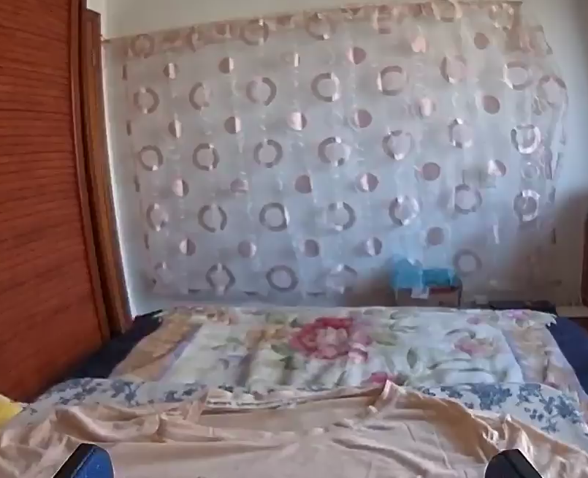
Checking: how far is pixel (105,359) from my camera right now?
114.1 cm
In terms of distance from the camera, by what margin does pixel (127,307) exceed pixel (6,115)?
143.4 cm
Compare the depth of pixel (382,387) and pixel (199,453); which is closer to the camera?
pixel (199,453)
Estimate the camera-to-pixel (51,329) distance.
114.5 cm
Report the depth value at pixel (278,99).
213.7 cm
